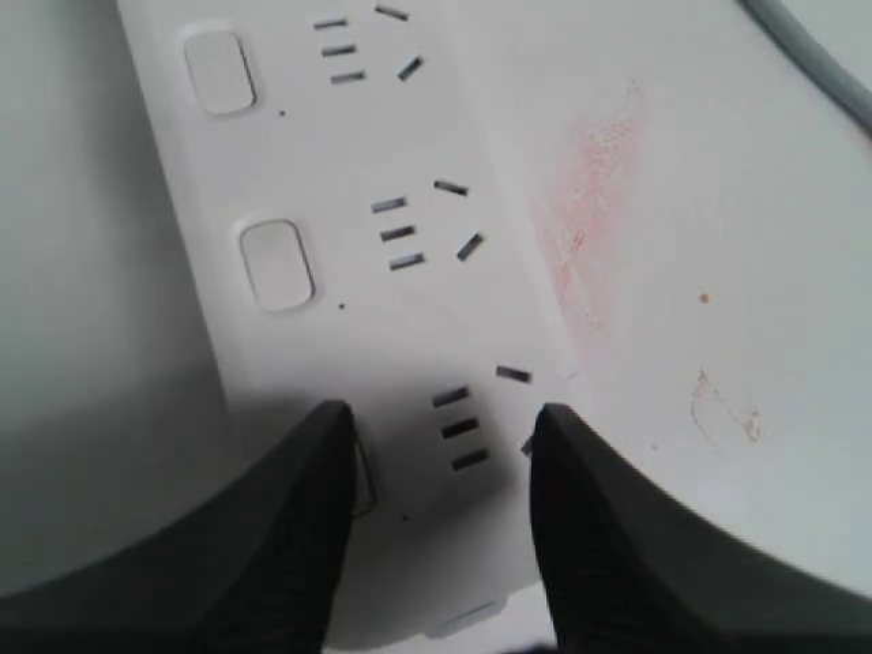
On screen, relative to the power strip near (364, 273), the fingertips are lower.
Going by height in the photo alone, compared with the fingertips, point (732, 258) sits higher.
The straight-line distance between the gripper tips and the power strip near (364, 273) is 4.4 cm.
